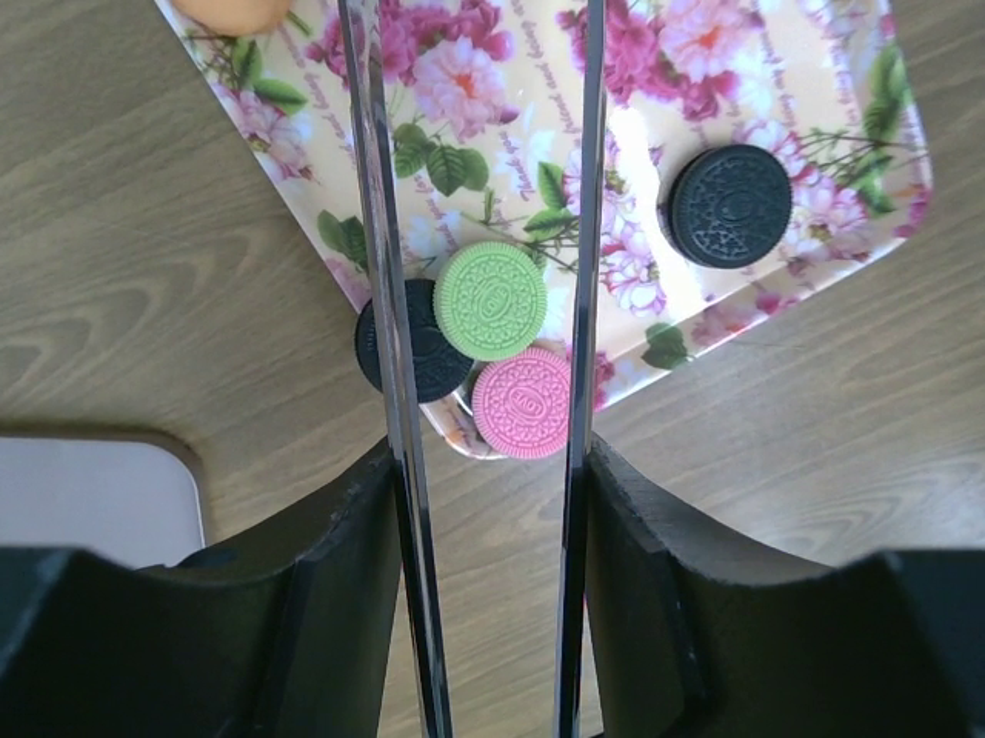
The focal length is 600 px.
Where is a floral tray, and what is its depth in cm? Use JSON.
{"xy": [794, 77], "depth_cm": 22.4}
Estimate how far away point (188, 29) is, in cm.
19.1
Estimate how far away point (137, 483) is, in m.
0.247
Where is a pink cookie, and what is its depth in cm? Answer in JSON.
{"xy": [520, 391], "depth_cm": 23.8}
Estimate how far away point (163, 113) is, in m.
0.212
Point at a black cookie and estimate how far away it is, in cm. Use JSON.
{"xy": [730, 200], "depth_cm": 22.2}
